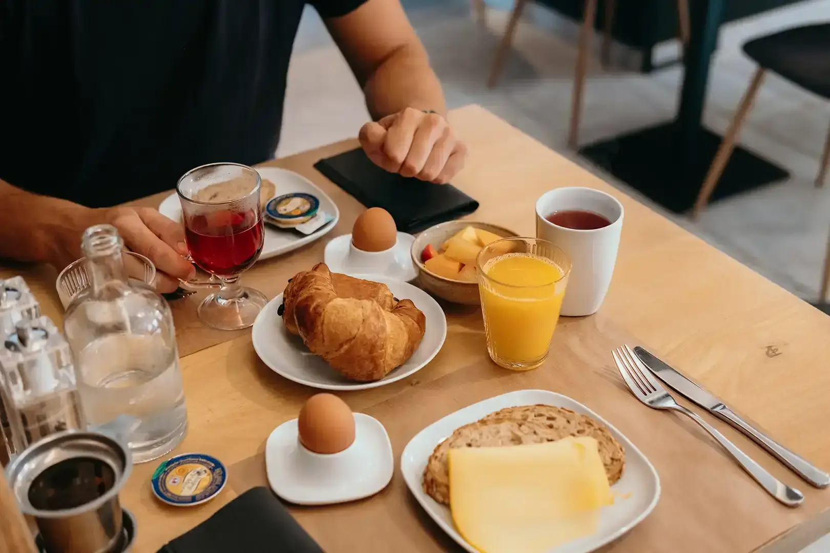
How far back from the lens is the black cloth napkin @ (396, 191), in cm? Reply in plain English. The black cloth napkin @ (396, 191) appears at a camera distance of 125.0 cm.
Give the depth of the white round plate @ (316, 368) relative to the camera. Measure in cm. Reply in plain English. Measured from the camera, the white round plate @ (316, 368) is 101.1 cm away.
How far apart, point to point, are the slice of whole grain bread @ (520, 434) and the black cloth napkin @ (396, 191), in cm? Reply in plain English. Going straight from the slice of whole grain bread @ (520, 434) to the black cloth napkin @ (396, 191) covers 40.2 cm.
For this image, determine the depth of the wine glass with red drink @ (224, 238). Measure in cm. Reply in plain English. The wine glass with red drink @ (224, 238) lies at roughly 103.2 cm from the camera.
